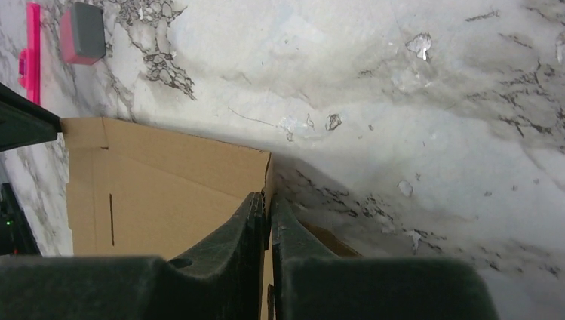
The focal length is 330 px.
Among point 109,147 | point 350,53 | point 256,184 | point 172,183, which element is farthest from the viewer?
point 109,147

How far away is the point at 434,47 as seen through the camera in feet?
0.383

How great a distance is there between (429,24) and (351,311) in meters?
0.117

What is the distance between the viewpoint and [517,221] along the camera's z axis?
0.105m

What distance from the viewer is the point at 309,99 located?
15.2cm

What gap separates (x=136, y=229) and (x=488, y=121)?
0.255 m

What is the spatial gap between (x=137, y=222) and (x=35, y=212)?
320 millimetres

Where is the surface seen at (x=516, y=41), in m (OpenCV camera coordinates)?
(0.073, -0.037, 0.102)

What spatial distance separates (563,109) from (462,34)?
0.038 metres

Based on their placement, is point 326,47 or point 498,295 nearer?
point 498,295

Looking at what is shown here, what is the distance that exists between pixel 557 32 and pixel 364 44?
0.061 metres

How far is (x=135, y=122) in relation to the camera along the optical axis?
258 mm

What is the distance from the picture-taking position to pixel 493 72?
0.348ft

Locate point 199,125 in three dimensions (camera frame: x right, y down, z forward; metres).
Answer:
(-0.052, -0.022, 0.206)

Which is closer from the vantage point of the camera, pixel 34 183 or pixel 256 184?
pixel 256 184

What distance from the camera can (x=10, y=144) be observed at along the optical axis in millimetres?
261

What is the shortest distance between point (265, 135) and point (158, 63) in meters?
0.113

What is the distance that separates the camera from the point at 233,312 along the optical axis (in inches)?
2.54

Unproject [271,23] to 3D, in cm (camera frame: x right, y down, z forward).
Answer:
(-0.6, -6.8, 16.3)

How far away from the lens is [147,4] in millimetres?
234

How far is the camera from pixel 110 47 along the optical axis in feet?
0.906

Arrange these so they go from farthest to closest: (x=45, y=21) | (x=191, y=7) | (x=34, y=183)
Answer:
(x=34, y=183) → (x=45, y=21) → (x=191, y=7)

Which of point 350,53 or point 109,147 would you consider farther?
point 109,147
